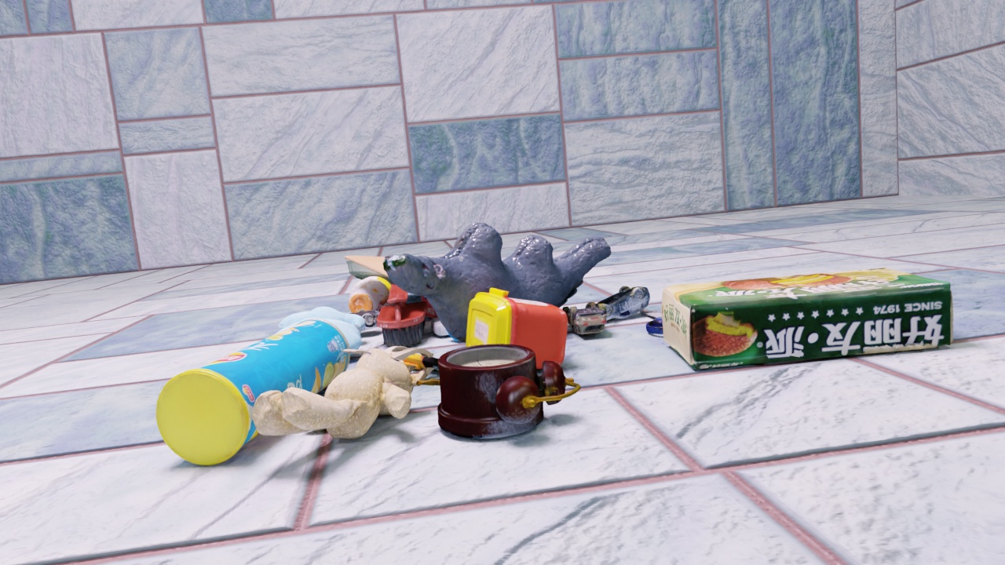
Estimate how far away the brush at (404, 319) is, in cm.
92.4
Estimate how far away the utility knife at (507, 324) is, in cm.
90.3
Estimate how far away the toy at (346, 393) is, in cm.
55.0
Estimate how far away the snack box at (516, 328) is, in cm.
71.7
